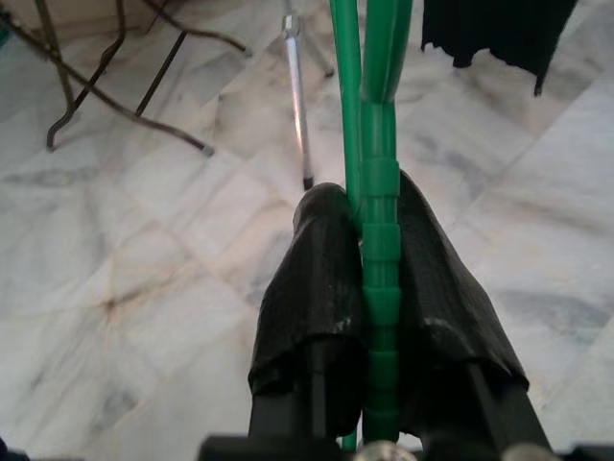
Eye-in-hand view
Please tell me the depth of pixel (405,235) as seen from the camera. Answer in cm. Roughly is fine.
Its depth is about 7 cm.
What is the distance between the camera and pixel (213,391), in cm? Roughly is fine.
Close to 77 cm.
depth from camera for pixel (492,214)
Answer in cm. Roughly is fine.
Roughly 84 cm.
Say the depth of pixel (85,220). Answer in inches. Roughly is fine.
It's 43 in away.
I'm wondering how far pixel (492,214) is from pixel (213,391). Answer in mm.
Looks like 694 mm.
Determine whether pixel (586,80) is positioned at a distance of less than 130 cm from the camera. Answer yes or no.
Yes
